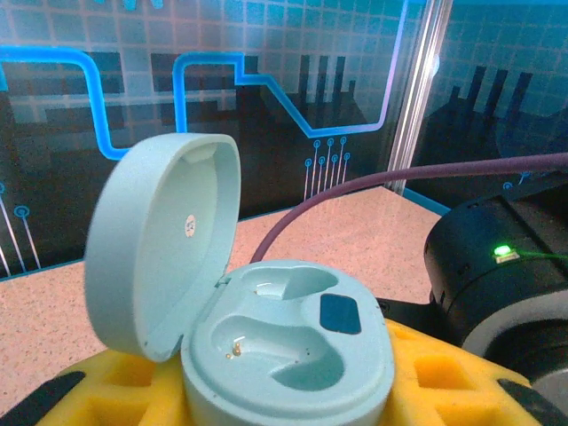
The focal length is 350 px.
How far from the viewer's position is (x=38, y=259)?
515 millimetres

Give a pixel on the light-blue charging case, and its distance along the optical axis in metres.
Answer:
[284, 337], 0.066 metres

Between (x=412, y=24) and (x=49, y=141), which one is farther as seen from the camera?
(x=412, y=24)

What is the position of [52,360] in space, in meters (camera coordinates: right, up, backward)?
(-0.251, -0.161, -0.370)

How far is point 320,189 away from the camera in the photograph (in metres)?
0.788

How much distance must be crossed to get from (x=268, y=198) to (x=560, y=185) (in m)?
0.599

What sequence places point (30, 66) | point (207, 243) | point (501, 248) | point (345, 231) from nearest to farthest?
point (207, 243) < point (501, 248) < point (30, 66) < point (345, 231)

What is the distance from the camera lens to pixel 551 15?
0.574 m

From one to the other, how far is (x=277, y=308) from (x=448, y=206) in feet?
2.726

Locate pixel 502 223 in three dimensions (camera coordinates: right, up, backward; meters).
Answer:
(0.085, -0.004, -0.133)

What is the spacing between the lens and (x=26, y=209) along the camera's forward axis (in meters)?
0.479

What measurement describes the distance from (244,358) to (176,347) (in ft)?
0.041

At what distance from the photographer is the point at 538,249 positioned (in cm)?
11.4

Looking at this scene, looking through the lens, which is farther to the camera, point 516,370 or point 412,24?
point 412,24

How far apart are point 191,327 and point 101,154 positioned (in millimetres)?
516

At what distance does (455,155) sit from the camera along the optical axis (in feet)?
2.510

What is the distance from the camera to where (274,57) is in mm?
588

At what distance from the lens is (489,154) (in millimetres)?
703
